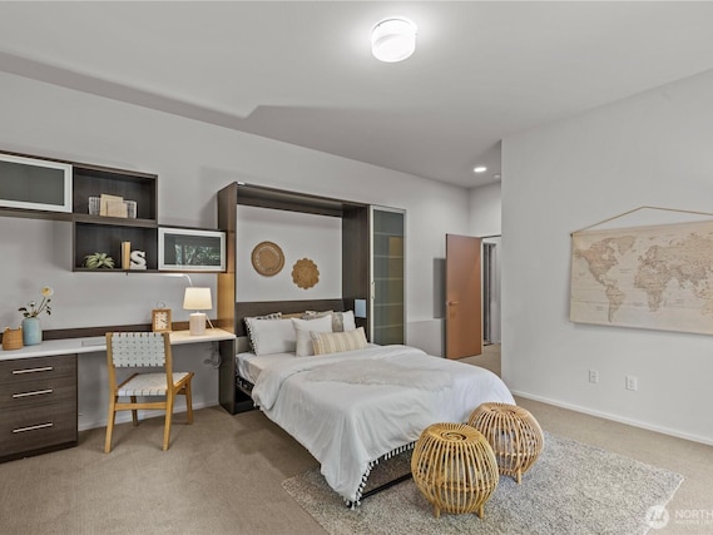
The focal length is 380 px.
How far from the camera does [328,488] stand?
2.43 metres

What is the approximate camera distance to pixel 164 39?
2638 millimetres

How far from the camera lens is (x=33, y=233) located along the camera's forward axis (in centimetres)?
320

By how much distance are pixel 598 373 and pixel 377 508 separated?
105 inches

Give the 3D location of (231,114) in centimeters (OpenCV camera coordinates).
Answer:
(-126, -154, 385)

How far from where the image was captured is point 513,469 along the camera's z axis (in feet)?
8.01

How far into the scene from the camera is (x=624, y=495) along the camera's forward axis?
91.0 inches

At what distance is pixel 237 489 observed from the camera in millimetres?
2432

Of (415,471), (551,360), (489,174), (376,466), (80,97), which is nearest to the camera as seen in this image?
(415,471)

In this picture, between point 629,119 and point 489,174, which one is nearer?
point 629,119

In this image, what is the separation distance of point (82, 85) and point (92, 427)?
2.97 m

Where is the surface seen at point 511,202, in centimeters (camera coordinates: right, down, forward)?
(181, -76, 443)

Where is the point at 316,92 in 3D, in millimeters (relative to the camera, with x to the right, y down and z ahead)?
(-354, -1550, 3374)

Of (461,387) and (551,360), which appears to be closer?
(461,387)

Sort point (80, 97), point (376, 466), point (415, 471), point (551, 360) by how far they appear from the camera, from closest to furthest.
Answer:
1. point (415, 471)
2. point (376, 466)
3. point (80, 97)
4. point (551, 360)

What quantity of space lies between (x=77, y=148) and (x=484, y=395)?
4.04 metres

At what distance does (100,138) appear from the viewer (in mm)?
3485

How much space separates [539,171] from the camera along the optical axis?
416 centimetres

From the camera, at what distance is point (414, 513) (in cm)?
216

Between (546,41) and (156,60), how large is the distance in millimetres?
2844

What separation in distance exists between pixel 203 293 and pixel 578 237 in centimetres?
375

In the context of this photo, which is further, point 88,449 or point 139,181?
point 139,181

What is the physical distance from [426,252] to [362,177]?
1.64 m
